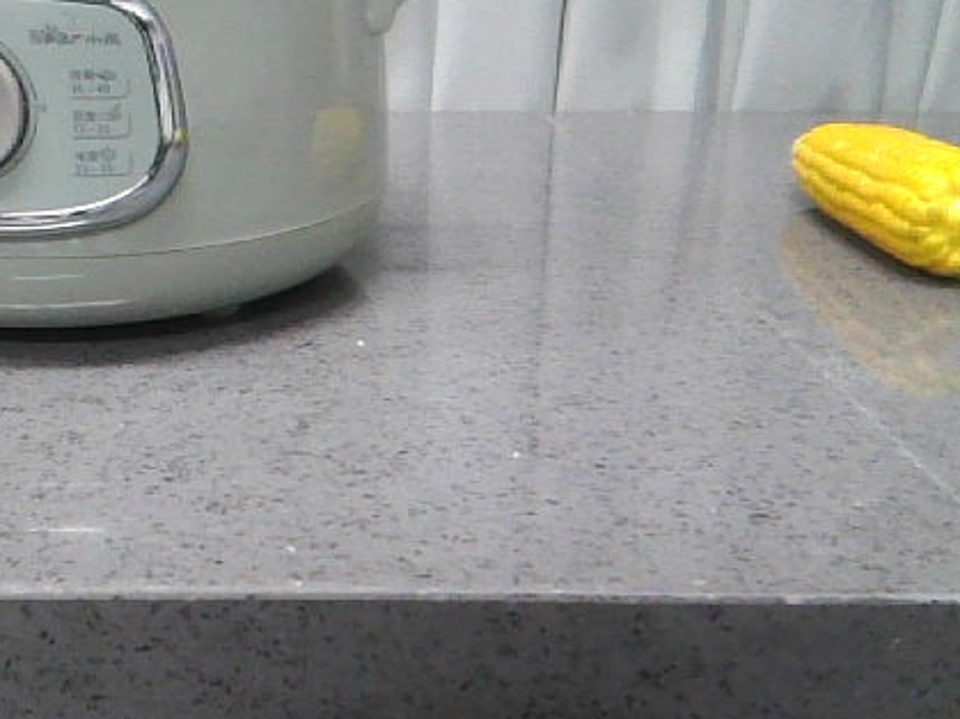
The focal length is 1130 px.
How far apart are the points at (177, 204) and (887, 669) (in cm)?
23.5
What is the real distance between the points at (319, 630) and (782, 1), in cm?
72.3
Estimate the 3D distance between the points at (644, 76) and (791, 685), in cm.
67.4
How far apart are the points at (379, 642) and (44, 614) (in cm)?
7.5
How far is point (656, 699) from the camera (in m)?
0.260
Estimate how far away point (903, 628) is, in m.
0.252
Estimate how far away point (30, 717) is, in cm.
26.3
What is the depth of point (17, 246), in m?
0.348
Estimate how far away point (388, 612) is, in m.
0.251
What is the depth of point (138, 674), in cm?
25.8
